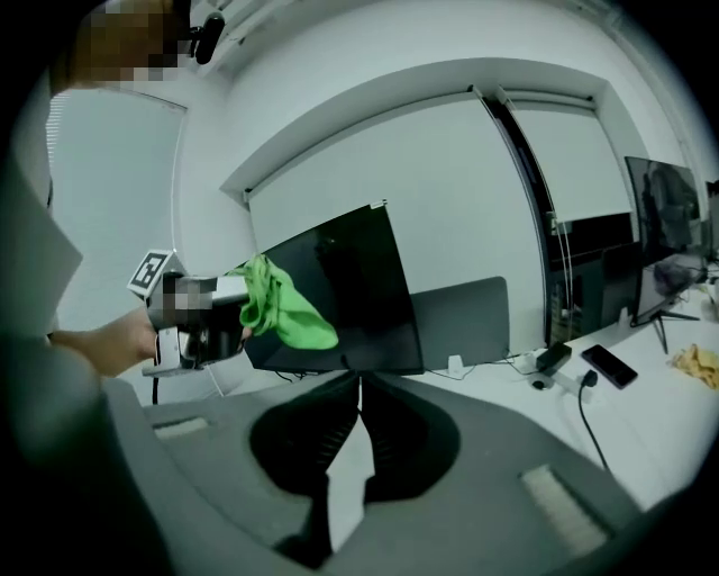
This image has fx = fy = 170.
Operator: Find the depth of the cloth at (281,303).
Robot: 192 millimetres
Operator: I need to know: is the monitor at (343,294) over 800 millimetres from the camera?
Robot: no
Operator: Identify the one closer to the camera: the surface at (211,244) or the surface at (310,287).
Robot: the surface at (310,287)
Operator: I need the actual distance from the monitor at (343,294) to the cloth at (281,303), not the on-screen one.
Robot: 166 millimetres
Operator: Find the distance between the surface at (476,199) and the camera.
Robot: 494 millimetres
Operator: Quick sanity check: the surface at (480,189) more than 750 millimetres out from the camera?
Robot: no
Operator: Tell me the distance from the viewpoint to the surface at (501,369).
Robot: 356 millimetres
